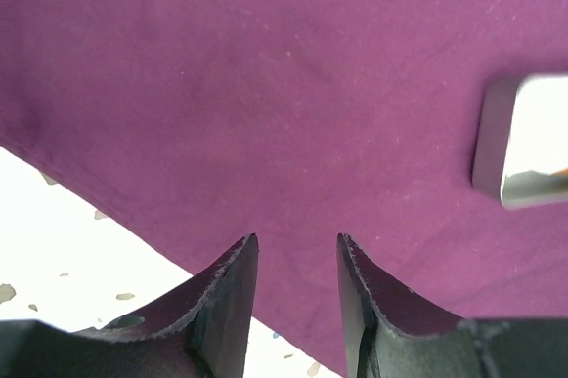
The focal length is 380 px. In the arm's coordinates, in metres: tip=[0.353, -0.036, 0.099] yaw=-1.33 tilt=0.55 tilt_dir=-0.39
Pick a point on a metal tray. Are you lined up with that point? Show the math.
Metal tray: pixel (534, 139)
Where the gripper would land: (252, 162)
Error right in the image ≈ 0.203 m
Error up in the image ≈ -0.002 m
Image right, in the arm's axes = (cos(yaw), sin(yaw)) = (cos(-1.33), sin(-1.33)) = (0.238, -0.971)
Image up, in the arm's axes = (-sin(yaw), cos(yaw)) = (0.971, 0.238)
Move = error right * image right + error up * image up = 0.203 * (0.238, -0.971) + (-0.002) * (0.971, 0.238) = (0.046, -0.198) m
Target = tip + move = (0.353, -0.036) + (0.046, -0.198) = (0.399, -0.234) m
Distance to move = sqrt(0.046^2 + (-0.198)^2) = 0.203 m
Lined up (within 0.02 m)? 0.203 >= 0.02, so no
